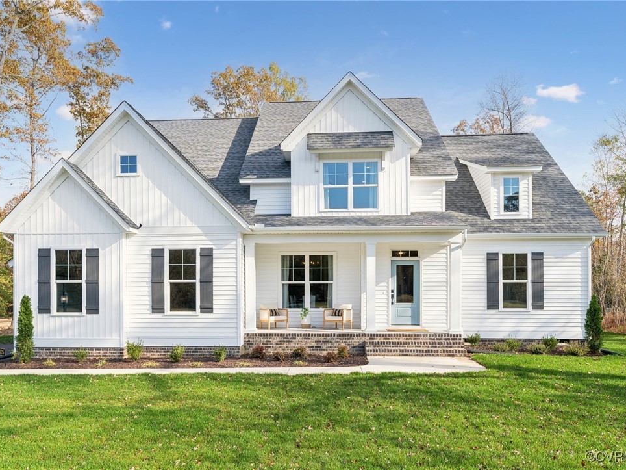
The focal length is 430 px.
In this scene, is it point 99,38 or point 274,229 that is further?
point 99,38

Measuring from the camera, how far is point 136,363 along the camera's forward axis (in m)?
11.4

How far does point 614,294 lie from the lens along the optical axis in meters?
21.9

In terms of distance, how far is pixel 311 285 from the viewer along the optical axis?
14.4 m

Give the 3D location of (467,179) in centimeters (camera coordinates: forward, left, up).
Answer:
(1611, -568, 203)

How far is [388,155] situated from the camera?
13875 millimetres

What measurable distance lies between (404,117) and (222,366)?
12043mm

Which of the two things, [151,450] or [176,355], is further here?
[176,355]

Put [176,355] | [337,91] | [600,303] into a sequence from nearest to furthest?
[176,355] → [337,91] → [600,303]

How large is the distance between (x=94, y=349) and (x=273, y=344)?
4.95 m

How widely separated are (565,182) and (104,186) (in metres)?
15.5

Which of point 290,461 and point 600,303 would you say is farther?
point 600,303

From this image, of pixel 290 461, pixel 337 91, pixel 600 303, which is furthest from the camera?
pixel 600 303

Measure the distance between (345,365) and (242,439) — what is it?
17.7 feet

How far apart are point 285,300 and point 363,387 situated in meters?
6.24

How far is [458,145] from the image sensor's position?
58.3ft

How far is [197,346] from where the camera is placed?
12.2 meters

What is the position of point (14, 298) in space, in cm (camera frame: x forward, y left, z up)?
(1195, 836, -177)

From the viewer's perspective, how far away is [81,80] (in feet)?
84.6

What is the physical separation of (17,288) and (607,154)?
94.0 feet

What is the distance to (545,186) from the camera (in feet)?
51.6

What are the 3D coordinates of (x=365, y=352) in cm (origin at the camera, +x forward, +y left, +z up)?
(1249, -149, -335)

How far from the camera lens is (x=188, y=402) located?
763 centimetres
